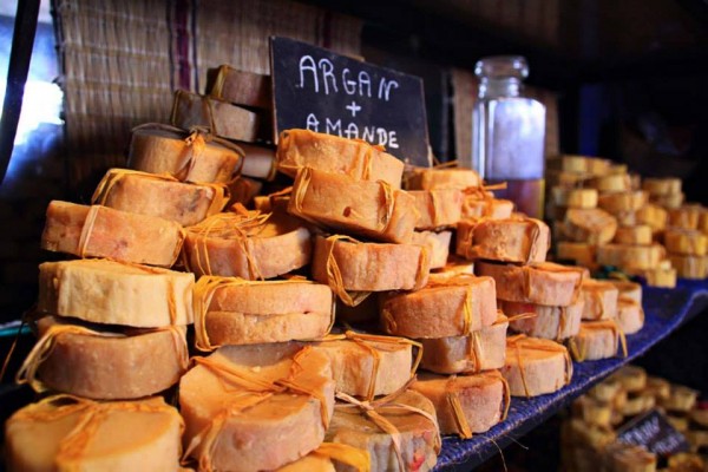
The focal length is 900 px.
What distance separates the glass jar at (509, 133) from the camera? Use centimetres.
88.5 cm
which is deeper the chalkboard sign at (348, 99) or the soap wrapped in raffia at (104, 360)
The chalkboard sign
The soap wrapped in raffia at (104, 360) — real length? Use centimetres.
8.5 cm
